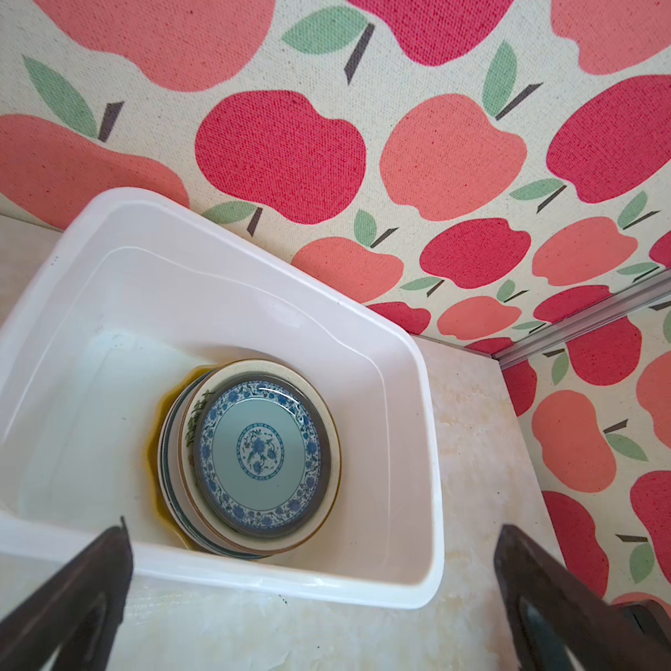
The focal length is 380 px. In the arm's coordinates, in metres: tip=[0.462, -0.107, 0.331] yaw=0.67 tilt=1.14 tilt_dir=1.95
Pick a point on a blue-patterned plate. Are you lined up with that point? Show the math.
Blue-patterned plate: at (259, 453)
Spot straight below the gripper: (163, 575)
Offset right in the image: about 0.106 m
Offset up in the image: about 0.107 m
Image right, in the arm's axes = (cos(yaw), sin(yaw)) = (cos(0.67), sin(0.67)) = (0.784, 0.621)
Image up, in the arm's axes = (-sin(yaw), cos(yaw)) = (-0.621, 0.784)
Move = offset right * image right + offset up * image up = 0.106 * (0.784, 0.621) + 0.107 * (-0.621, 0.784) = (0.017, 0.150) m
Goal = tip + move = (0.462, -0.107) + (0.017, 0.150) = (0.479, 0.043) m
Distance to move = sqrt(0.017^2 + 0.150^2) = 0.151 m
Lined up (within 0.02 m)? 0.151 >= 0.02, so no
